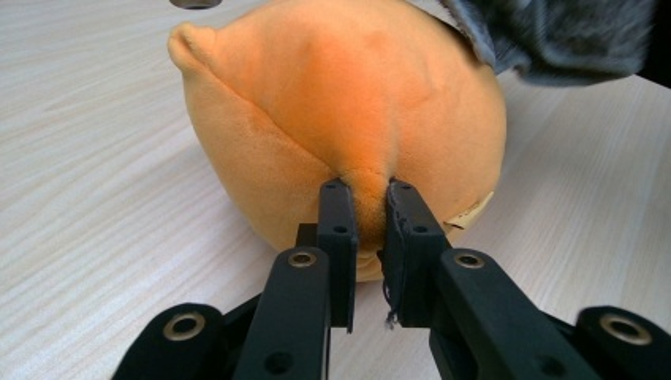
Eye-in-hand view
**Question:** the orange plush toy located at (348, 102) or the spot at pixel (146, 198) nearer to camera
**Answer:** the orange plush toy located at (348, 102)

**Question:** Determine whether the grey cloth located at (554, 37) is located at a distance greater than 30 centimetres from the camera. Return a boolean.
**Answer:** false

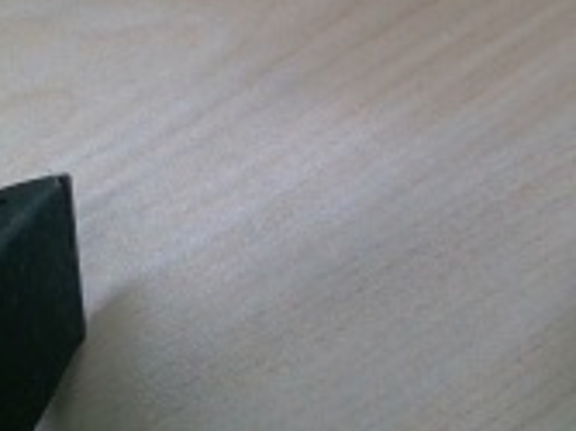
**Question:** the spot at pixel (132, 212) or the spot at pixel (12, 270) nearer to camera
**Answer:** the spot at pixel (12, 270)

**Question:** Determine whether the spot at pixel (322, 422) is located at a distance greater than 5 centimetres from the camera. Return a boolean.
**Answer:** true

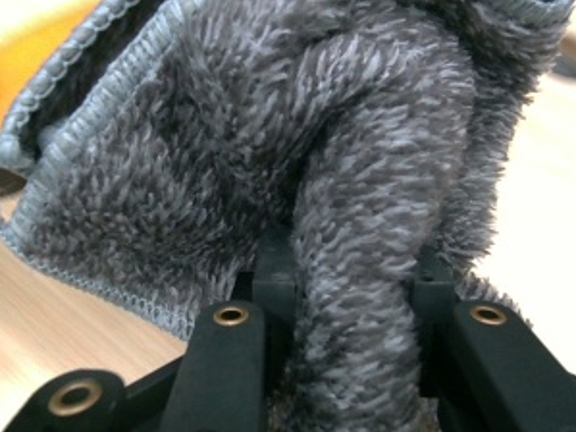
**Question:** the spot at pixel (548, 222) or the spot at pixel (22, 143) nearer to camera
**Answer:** the spot at pixel (22, 143)

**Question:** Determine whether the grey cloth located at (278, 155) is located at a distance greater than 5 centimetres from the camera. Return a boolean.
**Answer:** true

